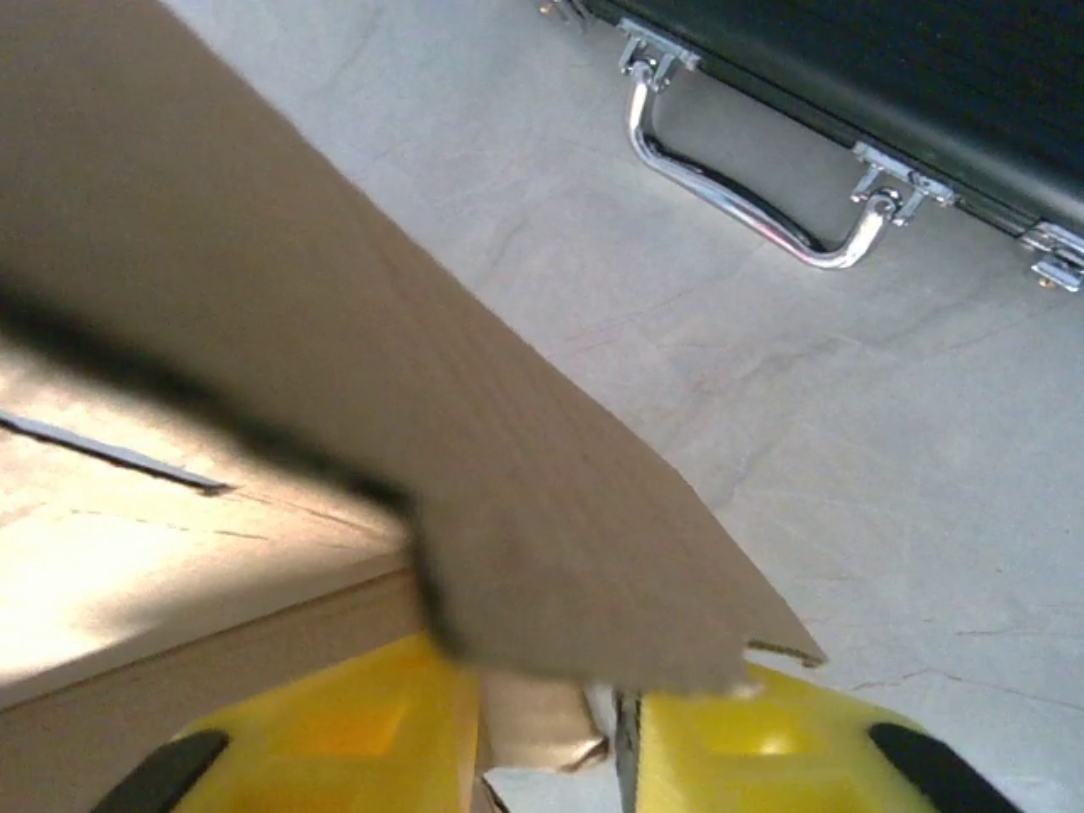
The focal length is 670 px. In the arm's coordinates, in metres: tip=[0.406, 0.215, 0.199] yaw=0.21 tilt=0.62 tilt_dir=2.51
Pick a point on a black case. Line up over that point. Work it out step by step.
Black case: at (881, 68)
Where the gripper would land: (744, 492)
Error right in the image: about 0.047 m
Error up in the image: about 0.123 m
Image right, in the arm's axes = (cos(yaw), sin(yaw)) = (cos(0.21), sin(0.21)) = (0.978, 0.208)
Image up, in the arm's axes = (-sin(yaw), cos(yaw)) = (-0.208, 0.978)
Move = error right * image right + error up * image up = 0.047 * (0.978, 0.208) + 0.123 * (-0.208, 0.978) = (0.020, 0.130) m
Target = tip + move = (0.406, 0.215) + (0.020, 0.130) = (0.426, 0.345) m
Length of the move = sqrt(0.020^2 + 0.130^2) = 0.132 m
Lined up already (within 0.02 m)? 0.132 >= 0.02, so no
